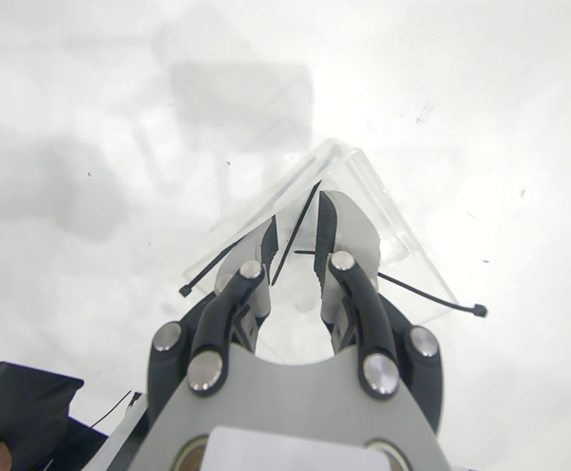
the surface at (42, 298) depth estimate: 179 millimetres
the surface at (453, 409) depth estimate: 226 millimetres
the surface at (137, 254) depth estimate: 157 millimetres
the surface at (94, 131) depth estimate: 120 millimetres
the surface at (334, 41) depth estimate: 94 millimetres
